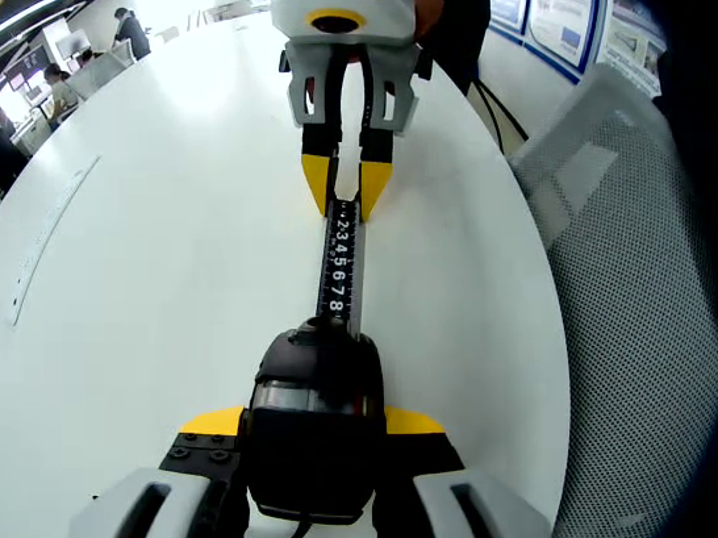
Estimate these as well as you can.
Question: is the black case at x=316, y=399 behind the spot at pixel x=122, y=215 depth-wise
Answer: no

Question: Depth estimate for the spot at pixel x=353, y=261, please. (in centimetres) Just the number.
Answer: 18.2

Question: Is the spot at pixel x=145, y=455 more distant from the camera than 5 cm?
Answer: yes

Question: Depth to the spot at pixel x=122, y=107, please. (in centimetres) Just the number.
Answer: 37.9

Question: Estimate depth: the spot at pixel x=157, y=384. (in centimetres) Just the number.
Answer: 13.5

Question: Which is nearest the camera out of the spot at pixel x=208, y=222 and the spot at pixel x=489, y=140?
Answer: spot at pixel x=208, y=222

Question: Between the black case at x=316, y=399 and the spot at pixel x=122, y=215, how far is it? (in centimetres) Just the number.
Answer: 28.3

